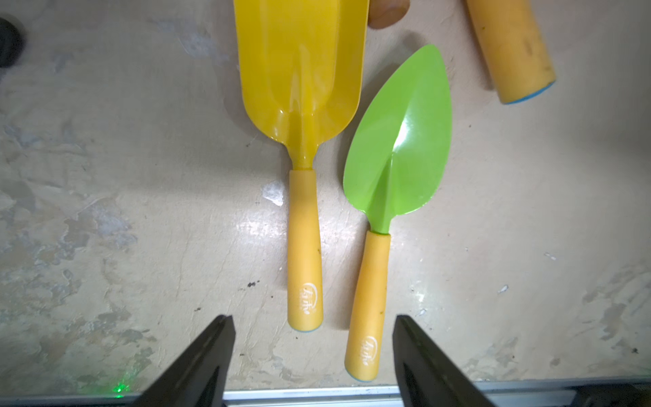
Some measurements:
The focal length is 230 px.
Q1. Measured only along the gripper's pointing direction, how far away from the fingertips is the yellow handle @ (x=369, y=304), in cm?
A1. 5.0 centimeters

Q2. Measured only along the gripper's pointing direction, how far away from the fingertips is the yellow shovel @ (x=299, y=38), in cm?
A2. 7.3 centimeters

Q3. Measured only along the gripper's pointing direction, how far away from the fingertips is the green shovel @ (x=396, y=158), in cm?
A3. 8.0 centimeters

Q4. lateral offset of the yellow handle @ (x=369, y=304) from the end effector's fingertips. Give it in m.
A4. Right by 0.039 meters

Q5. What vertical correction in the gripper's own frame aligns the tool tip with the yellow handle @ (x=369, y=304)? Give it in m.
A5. Down by 0.048 meters

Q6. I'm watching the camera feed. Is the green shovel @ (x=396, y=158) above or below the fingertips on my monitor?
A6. Above

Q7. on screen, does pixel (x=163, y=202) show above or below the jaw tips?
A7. Above

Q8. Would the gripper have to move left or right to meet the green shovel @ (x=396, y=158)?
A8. Right

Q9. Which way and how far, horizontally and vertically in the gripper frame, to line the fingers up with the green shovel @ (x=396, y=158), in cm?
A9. Right by 5.3 centimeters, up by 4.2 centimeters

